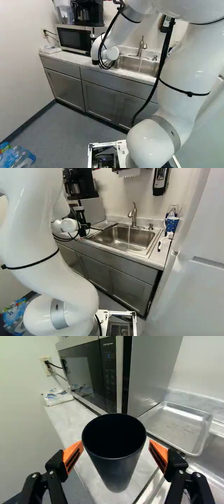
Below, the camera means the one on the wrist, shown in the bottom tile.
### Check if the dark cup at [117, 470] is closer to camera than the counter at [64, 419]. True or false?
True

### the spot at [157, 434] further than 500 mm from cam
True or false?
False

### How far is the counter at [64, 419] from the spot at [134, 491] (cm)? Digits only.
44.2

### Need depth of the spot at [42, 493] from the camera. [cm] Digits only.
10.1

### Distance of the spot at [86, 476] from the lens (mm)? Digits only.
222

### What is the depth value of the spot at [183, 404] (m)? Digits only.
0.469

